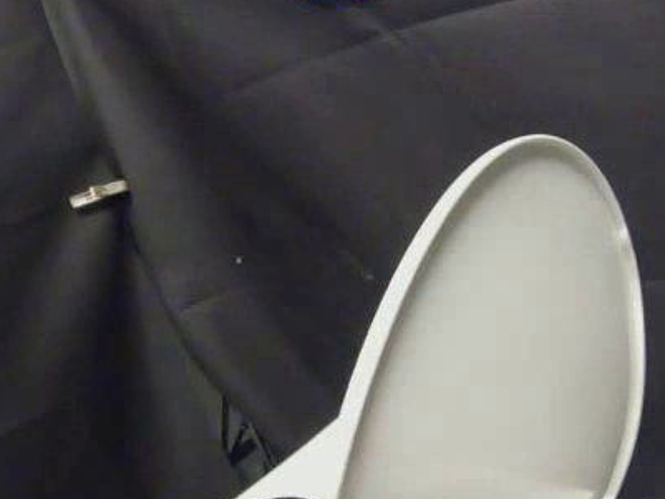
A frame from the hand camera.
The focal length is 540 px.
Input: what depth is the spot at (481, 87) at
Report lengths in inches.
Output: approximately 27 inches
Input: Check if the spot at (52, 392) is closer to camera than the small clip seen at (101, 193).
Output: yes
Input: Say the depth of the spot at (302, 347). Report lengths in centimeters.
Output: approximately 122 centimeters
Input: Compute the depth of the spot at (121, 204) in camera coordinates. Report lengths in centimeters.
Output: approximately 127 centimeters
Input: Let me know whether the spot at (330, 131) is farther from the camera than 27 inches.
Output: yes
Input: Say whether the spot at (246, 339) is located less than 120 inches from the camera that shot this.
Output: yes
